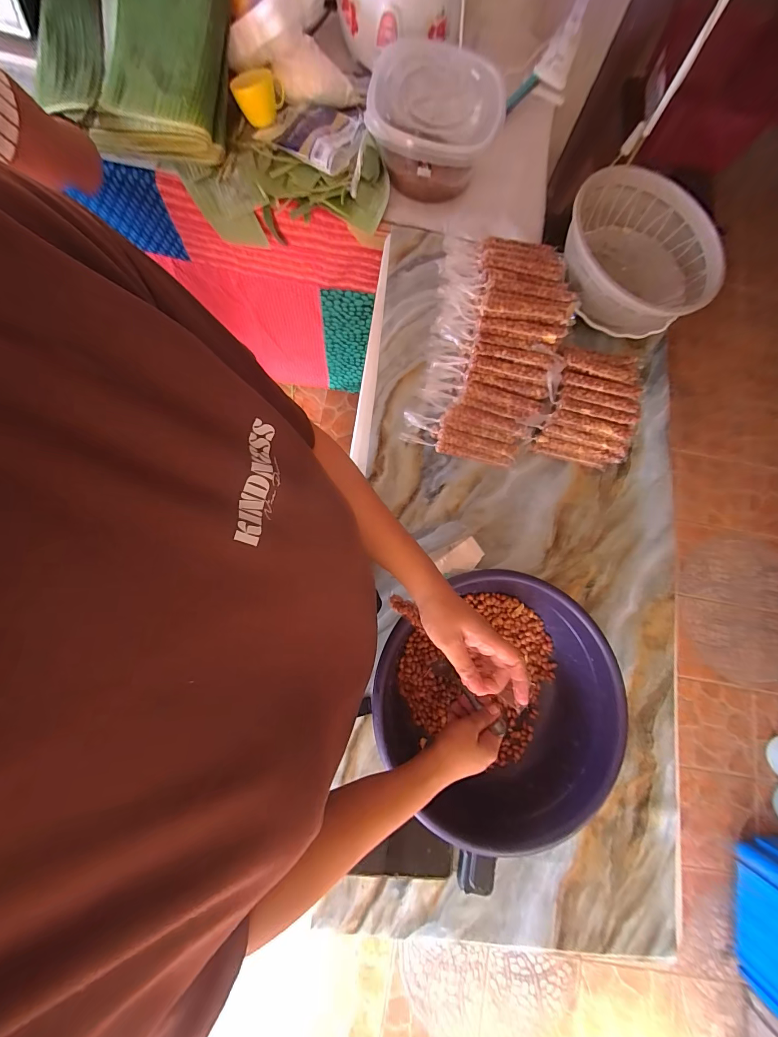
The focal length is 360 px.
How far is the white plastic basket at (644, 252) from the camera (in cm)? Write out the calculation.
Edge pixels: (636, 166), (636, 340)
True size: about 32.8 cm
Apparent size = 340 - 166 = 174 px
Depth = focal length * true size / apparent size = 360 * 32.8 / 174 = 67.9 cm
